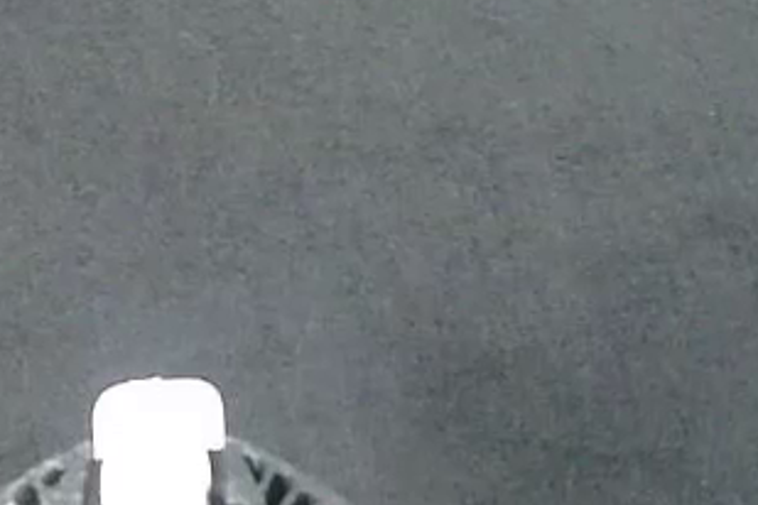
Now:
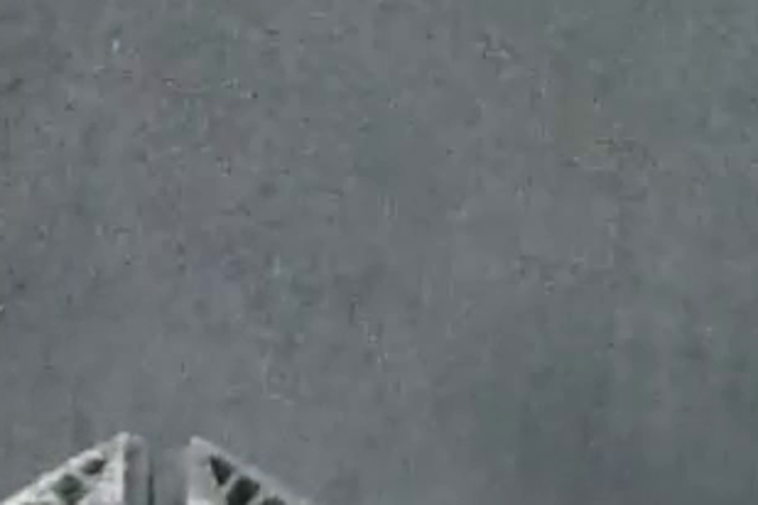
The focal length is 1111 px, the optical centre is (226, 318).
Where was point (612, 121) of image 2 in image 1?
[214, 219]
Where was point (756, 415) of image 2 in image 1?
[439, 445]
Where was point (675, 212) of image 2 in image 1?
[300, 282]
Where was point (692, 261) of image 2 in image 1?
[331, 321]
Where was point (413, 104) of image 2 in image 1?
[21, 269]
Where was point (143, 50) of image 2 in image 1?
out of view
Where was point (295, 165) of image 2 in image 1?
out of view
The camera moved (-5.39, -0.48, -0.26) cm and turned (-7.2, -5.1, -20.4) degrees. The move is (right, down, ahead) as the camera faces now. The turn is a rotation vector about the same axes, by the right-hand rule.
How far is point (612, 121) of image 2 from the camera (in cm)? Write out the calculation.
Same point in image 1: (214, 219)
Lens distortion: small
Corrected for the turn = (214, 219) rotated by (7.2, 5.1, 20.4) degrees = (373, 98)
Shift in x = 373 - 612 = -239 px
Pixels from centre = 373 - 226 = 147 px
Depth = (focal length · move right - pixels from centre · move ahead) / shift = (1111 · (-5.39) - 147 · (-0.26)) / (-239) = (-5988.29 - (-38.22)) / (-239) = -5950.07 / (-239) = 24.9 cm
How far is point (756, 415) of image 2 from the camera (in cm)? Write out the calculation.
Same point in image 1: (439, 445)
Lens distortion: small
Corrected for the turn = (439, 445) rotated by (7.2, 5.1, 20.4) degrees = (505, 393)
Shift in x = 505 - 756 = -251 px
Pixels from centre = 505 - 226 = 279 px
Depth = (focal length · move right - pixels from centre · move ahead) / shift = (1111 · (-5.39) - 279 · (-0.26)) / (-251) = (-5988.29 - (-72.54)) / (-251) = -5915.75 / (-251) = 23.6 cm
